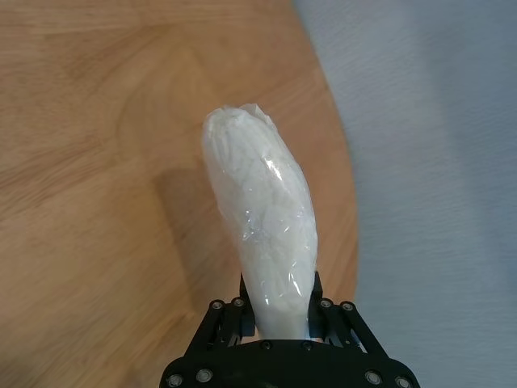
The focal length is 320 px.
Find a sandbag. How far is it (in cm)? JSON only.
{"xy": [262, 219], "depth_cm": 13.3}
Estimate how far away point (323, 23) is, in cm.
42.7
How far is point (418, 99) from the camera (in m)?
0.383
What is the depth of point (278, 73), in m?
0.345
